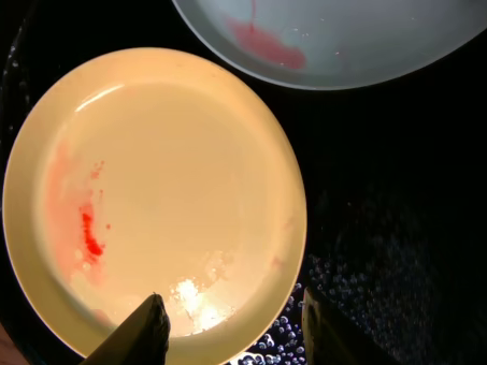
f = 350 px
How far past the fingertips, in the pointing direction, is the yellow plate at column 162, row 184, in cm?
Along where the gripper points, the separation between its tips and the yellow plate is 11.8 centimeters.
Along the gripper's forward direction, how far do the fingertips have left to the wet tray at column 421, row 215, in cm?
Along the gripper's pointing direction, the wet tray lies ahead of the fingertips by 8.3 centimeters.
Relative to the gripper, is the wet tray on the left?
No.
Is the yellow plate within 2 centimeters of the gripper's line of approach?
No.
